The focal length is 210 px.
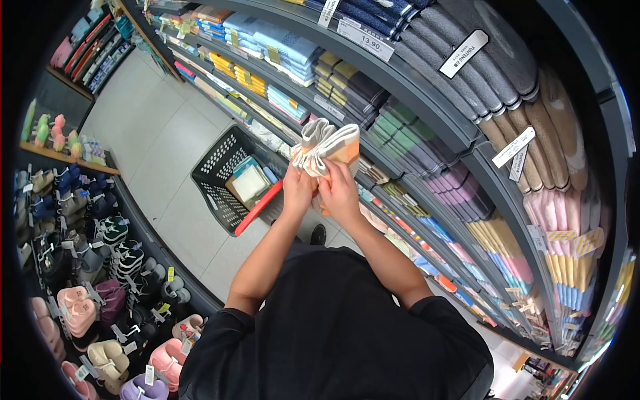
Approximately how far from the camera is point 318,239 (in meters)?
1.477

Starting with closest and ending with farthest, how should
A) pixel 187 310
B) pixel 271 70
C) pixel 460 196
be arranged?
pixel 460 196 < pixel 271 70 < pixel 187 310

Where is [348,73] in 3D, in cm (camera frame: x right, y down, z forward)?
(4.5, -29.0, 38.3)

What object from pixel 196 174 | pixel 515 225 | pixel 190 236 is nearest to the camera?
pixel 515 225

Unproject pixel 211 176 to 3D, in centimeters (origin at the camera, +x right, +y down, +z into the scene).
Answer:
(-73.2, -17.6, 112.9)

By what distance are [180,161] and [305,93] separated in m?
2.108

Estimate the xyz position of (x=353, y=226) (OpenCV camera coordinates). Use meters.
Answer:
(0.050, 0.042, 0.406)

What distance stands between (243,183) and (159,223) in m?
1.120

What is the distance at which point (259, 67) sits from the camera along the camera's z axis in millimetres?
513

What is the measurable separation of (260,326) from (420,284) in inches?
13.16

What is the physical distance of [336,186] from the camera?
1.308ft

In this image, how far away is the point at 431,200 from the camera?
0.571m

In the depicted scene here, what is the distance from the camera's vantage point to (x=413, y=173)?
0.509 metres

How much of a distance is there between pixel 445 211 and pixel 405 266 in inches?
11.07

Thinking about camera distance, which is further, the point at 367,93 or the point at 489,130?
the point at 367,93

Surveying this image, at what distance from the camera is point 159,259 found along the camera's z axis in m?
1.279

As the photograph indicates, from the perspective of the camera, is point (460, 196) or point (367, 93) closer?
point (367, 93)

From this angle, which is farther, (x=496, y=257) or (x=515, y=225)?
(x=496, y=257)

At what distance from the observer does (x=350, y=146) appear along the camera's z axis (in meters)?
0.469

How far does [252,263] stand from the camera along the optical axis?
0.384 m

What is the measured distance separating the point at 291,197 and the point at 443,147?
1.059 feet

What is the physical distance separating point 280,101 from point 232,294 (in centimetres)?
68.3

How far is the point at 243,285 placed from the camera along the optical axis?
361mm
